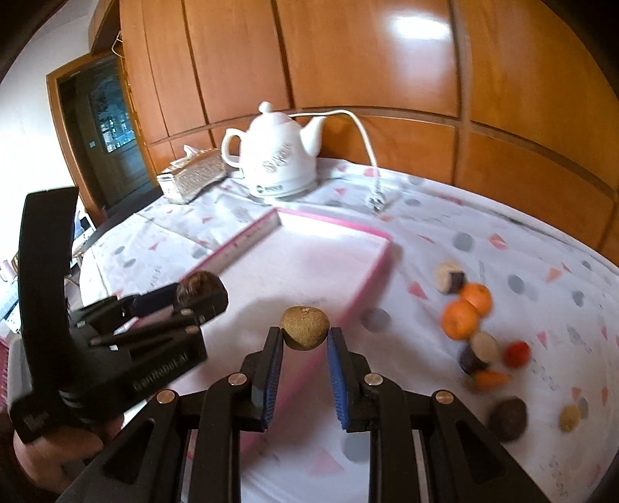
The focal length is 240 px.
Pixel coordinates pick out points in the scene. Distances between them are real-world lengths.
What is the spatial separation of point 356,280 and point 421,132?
326 millimetres

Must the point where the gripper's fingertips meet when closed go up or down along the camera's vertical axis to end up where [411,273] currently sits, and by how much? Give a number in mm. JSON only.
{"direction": "up", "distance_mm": 32}

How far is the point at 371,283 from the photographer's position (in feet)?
0.832

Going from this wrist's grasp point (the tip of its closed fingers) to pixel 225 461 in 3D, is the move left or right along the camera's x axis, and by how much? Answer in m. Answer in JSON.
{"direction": "left", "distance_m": 0.021}

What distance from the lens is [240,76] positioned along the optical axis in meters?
0.472

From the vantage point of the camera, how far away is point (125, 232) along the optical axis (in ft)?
1.654

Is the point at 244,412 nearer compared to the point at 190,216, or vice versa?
the point at 244,412

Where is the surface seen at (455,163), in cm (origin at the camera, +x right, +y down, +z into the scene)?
(28.8, -20.2, 35.1)

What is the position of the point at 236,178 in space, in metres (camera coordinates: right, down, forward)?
(-0.183, -0.246, 0.592)

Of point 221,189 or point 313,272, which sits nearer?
point 313,272

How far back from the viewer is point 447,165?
36.0 cm

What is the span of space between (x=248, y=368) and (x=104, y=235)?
74.7 centimetres

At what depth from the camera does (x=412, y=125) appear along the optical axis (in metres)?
0.352

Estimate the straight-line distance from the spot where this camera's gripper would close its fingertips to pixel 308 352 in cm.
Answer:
8.3

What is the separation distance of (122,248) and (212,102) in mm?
529

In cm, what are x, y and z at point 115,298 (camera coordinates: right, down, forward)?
(-16.4, 2.4, 15.8)

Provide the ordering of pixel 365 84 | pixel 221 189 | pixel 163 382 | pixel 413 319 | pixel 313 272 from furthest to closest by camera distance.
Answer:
pixel 221 189 > pixel 365 84 > pixel 313 272 > pixel 413 319 > pixel 163 382

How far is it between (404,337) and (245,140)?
0.421 metres

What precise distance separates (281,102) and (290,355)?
56.0 cm

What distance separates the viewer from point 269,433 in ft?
0.505

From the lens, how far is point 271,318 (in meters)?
0.239

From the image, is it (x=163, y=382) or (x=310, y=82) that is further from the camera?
(x=310, y=82)

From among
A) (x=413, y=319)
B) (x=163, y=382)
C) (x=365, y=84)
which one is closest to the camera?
(x=163, y=382)

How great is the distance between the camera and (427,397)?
68 mm

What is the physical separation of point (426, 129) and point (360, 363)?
44.0 cm

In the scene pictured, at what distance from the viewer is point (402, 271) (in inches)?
10.45

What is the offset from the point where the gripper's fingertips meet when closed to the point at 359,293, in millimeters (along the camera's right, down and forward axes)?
(49, -15, 84)
